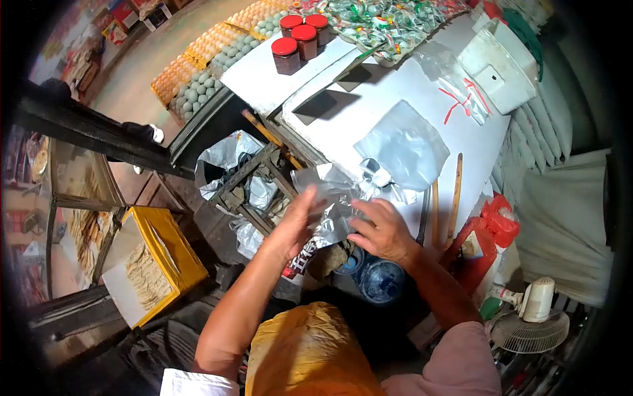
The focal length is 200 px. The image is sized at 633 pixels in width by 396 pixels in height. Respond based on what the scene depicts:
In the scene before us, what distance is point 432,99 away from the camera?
1.569 ft

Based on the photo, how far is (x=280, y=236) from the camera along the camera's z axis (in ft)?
1.100

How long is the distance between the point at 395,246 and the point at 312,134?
1.043ft

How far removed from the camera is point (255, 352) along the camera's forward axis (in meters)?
0.516

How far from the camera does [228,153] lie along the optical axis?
2.230ft

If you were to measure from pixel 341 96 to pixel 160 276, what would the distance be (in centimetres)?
112.9

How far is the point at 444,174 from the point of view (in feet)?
1.496

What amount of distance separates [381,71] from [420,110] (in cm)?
16.3

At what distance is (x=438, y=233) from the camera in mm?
442

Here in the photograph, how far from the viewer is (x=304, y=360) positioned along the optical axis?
1.132 ft

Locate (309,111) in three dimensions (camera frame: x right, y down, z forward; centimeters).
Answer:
(-0.6, -22.6, 47.9)

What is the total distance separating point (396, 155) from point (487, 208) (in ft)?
1.407

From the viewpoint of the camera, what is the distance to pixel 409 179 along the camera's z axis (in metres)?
0.446

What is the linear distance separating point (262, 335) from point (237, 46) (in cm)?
121.5

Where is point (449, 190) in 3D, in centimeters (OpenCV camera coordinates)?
(37.4, -3.0, 45.8)

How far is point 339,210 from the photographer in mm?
443

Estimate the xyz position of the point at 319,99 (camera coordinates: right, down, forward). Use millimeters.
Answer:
(21, -264, 481)

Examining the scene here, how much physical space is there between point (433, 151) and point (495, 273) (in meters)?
0.496
